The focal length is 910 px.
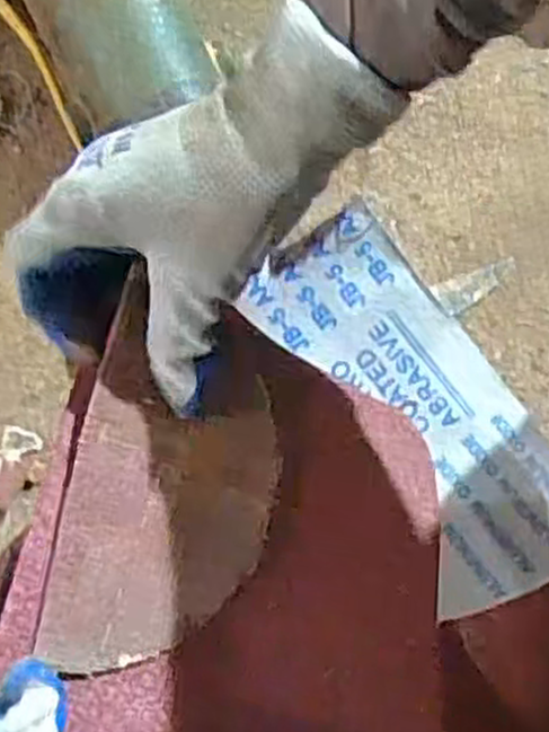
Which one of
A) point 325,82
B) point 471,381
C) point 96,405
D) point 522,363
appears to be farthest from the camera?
point 522,363

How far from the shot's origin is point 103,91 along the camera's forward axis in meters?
0.47

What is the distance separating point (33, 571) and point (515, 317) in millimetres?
334

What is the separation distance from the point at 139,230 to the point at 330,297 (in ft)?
0.47

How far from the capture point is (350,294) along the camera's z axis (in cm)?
43.8

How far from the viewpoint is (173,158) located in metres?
0.30

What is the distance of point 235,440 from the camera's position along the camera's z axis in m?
0.36

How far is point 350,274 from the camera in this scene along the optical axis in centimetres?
43.5

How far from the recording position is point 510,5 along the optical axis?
277 millimetres

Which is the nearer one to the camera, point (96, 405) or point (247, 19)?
point (96, 405)

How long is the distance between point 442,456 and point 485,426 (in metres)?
0.03

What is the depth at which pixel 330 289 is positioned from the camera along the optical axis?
0.43 metres

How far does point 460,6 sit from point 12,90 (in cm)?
35.7

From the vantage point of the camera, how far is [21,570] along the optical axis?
1.046 feet

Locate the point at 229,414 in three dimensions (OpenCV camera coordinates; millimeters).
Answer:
(-18, 19, 369)

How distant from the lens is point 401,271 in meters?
0.44

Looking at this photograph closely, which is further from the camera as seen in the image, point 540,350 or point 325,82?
point 540,350

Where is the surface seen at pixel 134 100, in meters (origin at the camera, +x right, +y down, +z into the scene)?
(-0.074, -0.140, 0.467)

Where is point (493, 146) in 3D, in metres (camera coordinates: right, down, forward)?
(0.138, -0.138, 0.556)

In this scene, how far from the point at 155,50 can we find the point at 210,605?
11.43 inches

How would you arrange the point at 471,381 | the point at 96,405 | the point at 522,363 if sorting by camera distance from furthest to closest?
the point at 522,363
the point at 471,381
the point at 96,405
